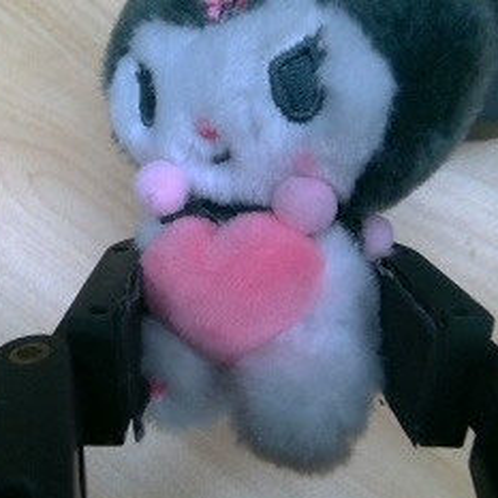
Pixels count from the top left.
### Estimate depth: the pink heart seen at (x=234, y=272). [centimeters] A rough figure will do. Answer in a sentence.
The estimated depth of the pink heart seen at (x=234, y=272) from the camera is 7 cm.

### Across, is the pink heart seen at (x=234, y=272) bigger than 4 cm?
nope

### From where this photo was taken, how far away is the small plush toy seen at (x=293, y=103), in centimeters? A rough figure will do. Answer in a sentence.
From the look of it, the small plush toy seen at (x=293, y=103) is 7 cm from the camera.

